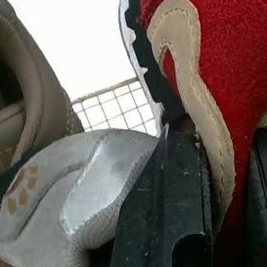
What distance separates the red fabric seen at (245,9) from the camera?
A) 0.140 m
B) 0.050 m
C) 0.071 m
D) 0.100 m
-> C
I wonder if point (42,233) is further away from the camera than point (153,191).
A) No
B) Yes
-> B
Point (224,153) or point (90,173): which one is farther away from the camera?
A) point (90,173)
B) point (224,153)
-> A
